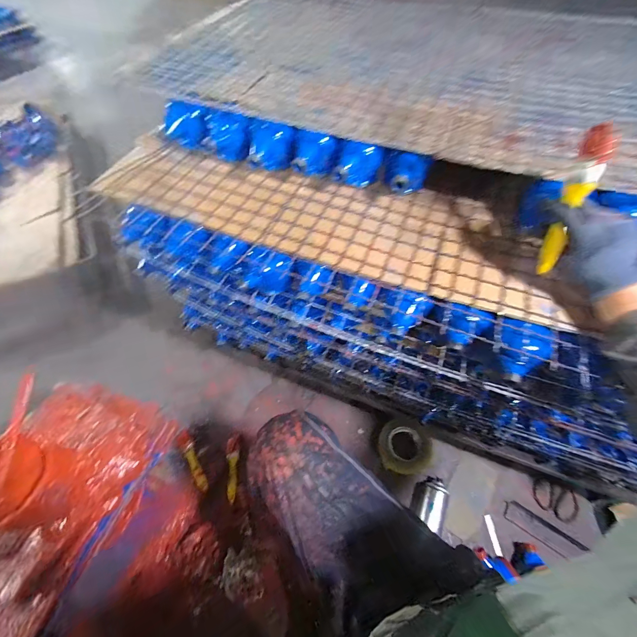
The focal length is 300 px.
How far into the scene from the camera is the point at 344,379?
0.820 metres

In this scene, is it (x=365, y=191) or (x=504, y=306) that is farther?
(x=365, y=191)

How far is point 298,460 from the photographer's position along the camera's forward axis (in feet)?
1.453

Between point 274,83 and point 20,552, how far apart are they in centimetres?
92.8

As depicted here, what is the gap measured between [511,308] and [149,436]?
0.715 meters

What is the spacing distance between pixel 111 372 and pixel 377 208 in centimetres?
125.8

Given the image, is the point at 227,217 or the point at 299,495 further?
the point at 227,217

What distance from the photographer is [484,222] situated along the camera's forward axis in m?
0.546

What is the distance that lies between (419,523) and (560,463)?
496 millimetres

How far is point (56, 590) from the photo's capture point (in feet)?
1.626

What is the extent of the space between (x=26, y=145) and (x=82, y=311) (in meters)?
1.137

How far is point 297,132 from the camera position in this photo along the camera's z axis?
537mm

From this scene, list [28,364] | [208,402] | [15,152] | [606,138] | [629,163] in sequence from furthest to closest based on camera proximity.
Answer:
[15,152], [28,364], [208,402], [629,163], [606,138]

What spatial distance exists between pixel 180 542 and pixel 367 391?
0.587m

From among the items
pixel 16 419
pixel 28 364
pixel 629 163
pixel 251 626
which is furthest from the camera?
pixel 28 364

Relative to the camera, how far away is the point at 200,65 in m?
0.625

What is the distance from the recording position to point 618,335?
0.395 meters

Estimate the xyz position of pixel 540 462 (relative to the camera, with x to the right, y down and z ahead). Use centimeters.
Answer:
(56.3, 36.6, 76.3)

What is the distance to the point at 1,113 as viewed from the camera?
1649 mm

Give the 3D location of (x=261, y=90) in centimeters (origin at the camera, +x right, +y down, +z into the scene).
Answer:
(-10.7, -43.0, 56.6)

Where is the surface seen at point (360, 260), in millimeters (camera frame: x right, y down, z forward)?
(71, -97, 503)

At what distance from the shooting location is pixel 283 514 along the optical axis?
1.446ft

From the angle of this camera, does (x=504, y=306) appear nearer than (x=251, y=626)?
Yes
